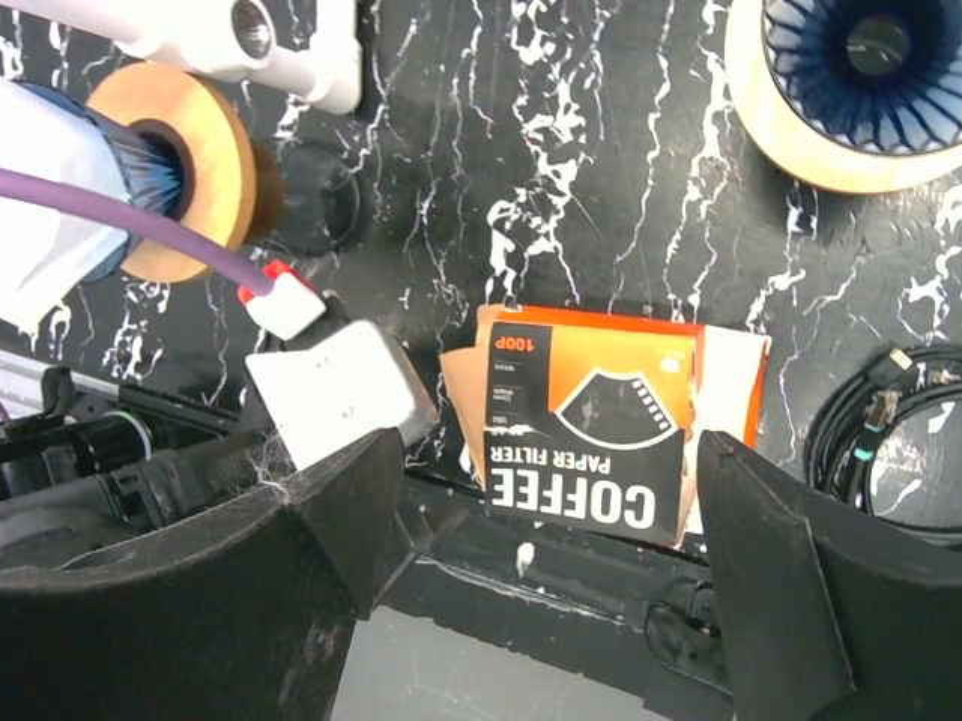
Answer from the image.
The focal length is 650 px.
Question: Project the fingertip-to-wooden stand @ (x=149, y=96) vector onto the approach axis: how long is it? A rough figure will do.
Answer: 0.26 m.

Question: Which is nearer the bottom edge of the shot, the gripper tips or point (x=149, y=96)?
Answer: The gripper tips.

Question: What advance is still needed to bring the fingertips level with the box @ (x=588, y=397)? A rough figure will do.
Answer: 0.16 m.

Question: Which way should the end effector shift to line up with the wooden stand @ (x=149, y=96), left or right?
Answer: Left.

